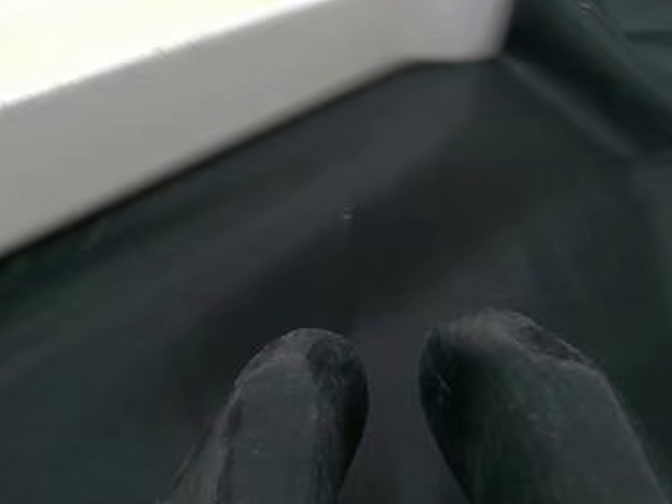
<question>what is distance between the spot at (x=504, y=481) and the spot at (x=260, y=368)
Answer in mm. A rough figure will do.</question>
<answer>26</answer>
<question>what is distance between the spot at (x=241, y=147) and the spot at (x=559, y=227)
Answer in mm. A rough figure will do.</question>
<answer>75</answer>
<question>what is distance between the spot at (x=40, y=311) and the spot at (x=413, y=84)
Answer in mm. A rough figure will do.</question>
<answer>129</answer>
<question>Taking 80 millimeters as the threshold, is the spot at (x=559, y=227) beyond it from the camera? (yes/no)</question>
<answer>Yes</answer>
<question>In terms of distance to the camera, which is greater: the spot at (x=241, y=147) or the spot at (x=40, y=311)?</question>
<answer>spot at (x=241, y=147)</answer>
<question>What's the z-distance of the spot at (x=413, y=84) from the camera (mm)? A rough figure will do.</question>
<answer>229</answer>
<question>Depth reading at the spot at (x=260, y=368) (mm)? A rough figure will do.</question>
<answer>79</answer>
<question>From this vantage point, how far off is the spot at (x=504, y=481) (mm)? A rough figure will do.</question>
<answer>67</answer>
